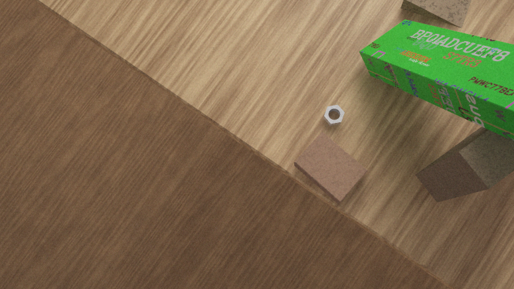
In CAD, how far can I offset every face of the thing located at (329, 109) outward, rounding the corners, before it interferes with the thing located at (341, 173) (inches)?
0.6
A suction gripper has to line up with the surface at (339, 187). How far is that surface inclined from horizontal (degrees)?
0
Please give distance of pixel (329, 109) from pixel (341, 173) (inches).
2.9
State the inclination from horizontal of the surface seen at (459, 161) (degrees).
90
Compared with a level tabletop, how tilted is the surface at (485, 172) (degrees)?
0
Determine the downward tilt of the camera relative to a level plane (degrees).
78
